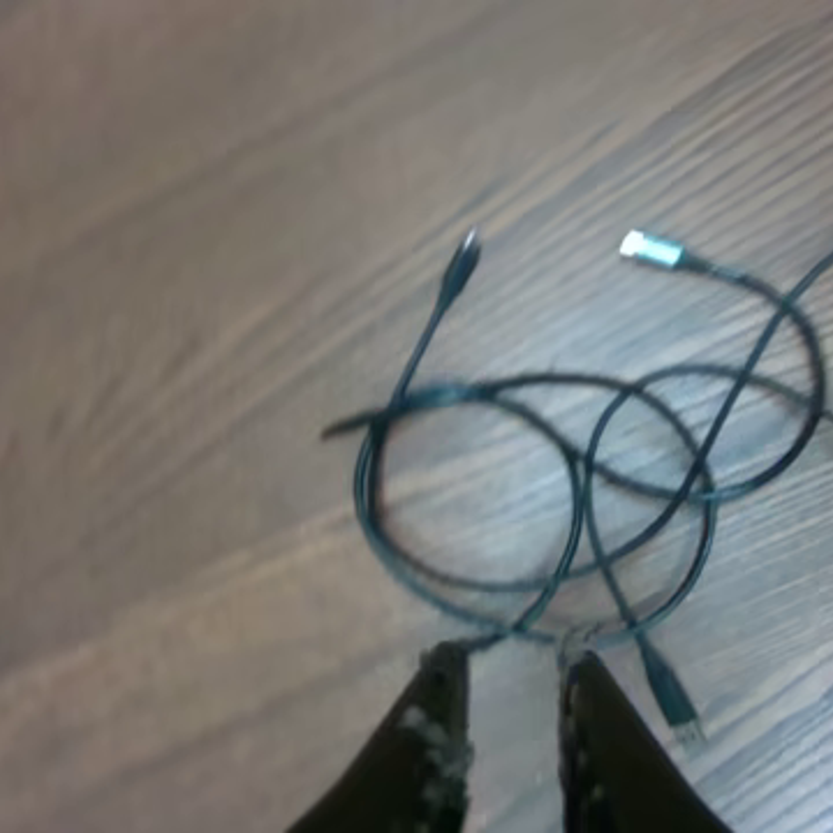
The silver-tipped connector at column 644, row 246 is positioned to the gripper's right.
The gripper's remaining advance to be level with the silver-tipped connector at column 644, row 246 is 317 millimetres.
